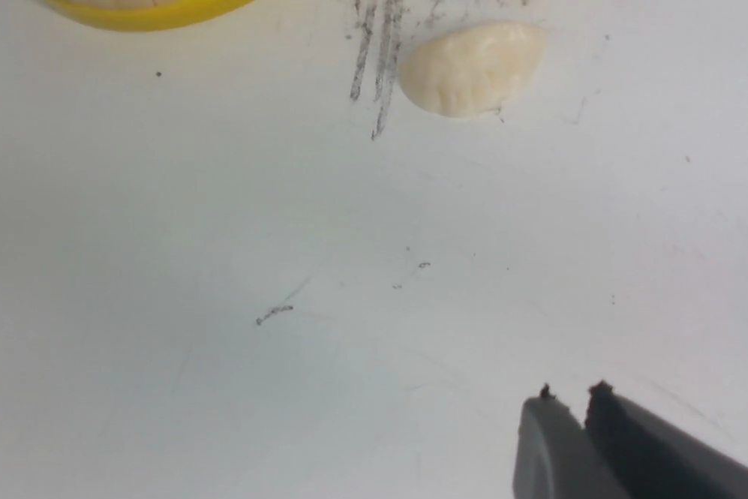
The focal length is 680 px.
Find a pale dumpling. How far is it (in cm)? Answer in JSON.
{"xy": [468, 68], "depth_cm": 25.2}
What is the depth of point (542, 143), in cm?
24.8
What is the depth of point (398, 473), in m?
0.232
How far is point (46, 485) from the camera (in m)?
0.273
